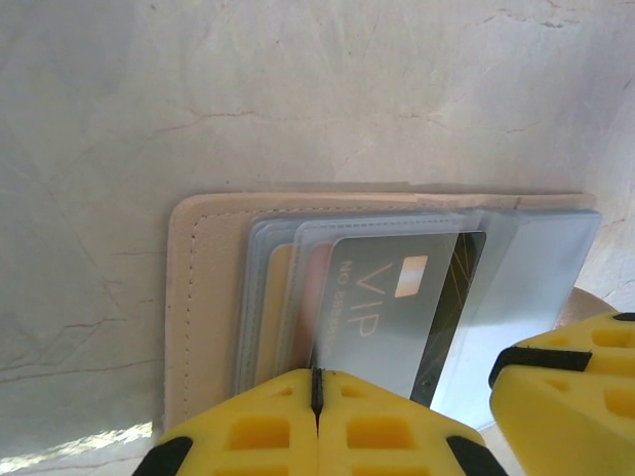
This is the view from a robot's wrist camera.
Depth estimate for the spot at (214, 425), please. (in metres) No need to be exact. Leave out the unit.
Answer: 0.07
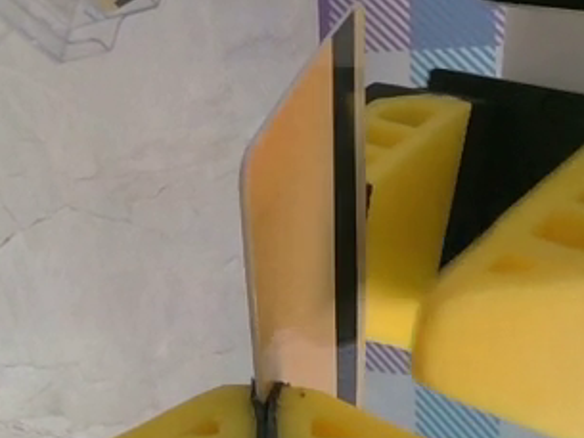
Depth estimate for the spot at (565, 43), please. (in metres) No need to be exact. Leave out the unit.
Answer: 0.17
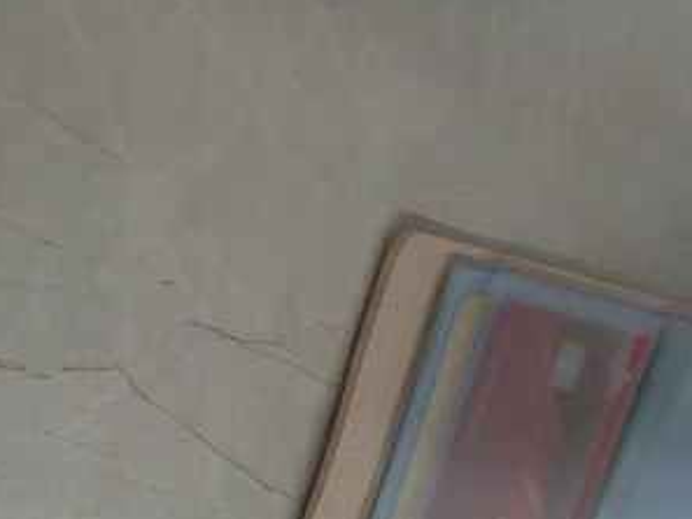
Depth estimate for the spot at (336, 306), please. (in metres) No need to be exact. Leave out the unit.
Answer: 0.18
